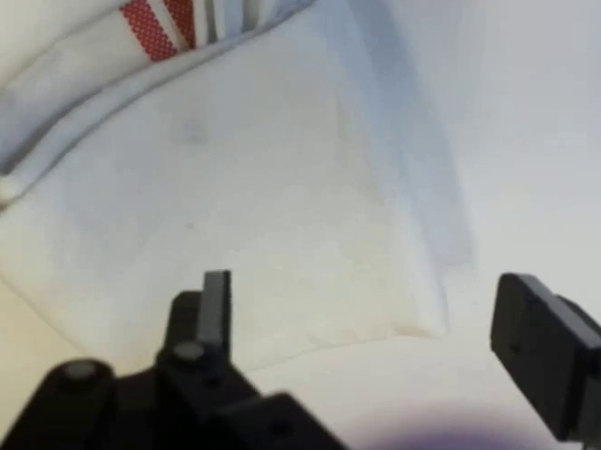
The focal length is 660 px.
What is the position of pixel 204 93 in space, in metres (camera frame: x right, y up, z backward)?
(-0.039, 0.053, -0.268)

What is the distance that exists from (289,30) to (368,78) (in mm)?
37

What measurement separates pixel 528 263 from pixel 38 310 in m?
0.232

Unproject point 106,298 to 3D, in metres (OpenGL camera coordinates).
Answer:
(-0.096, -0.036, -0.322)

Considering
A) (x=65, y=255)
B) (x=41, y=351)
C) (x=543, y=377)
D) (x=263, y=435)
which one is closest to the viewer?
(x=263, y=435)

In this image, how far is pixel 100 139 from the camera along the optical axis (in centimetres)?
27.6

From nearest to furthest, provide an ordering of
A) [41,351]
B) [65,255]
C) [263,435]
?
[263,435] → [65,255] → [41,351]

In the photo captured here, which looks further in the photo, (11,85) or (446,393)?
(446,393)

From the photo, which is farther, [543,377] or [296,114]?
[296,114]

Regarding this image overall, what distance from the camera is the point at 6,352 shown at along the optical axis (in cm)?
34.5

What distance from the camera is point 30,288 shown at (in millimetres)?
303

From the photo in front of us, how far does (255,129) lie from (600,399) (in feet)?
0.607

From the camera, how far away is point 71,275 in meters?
0.311

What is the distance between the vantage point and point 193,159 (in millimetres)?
282

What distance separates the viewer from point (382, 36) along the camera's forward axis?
26.0 cm

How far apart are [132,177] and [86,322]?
9.0cm

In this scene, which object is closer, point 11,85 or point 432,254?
point 11,85

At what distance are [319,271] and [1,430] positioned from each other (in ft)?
0.723

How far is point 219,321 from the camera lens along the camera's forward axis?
0.136 metres

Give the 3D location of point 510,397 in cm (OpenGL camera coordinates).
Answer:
(11.0, -9.1, -36.3)

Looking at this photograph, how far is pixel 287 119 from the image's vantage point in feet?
0.895

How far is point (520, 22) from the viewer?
0.258 meters

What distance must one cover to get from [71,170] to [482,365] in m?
0.226
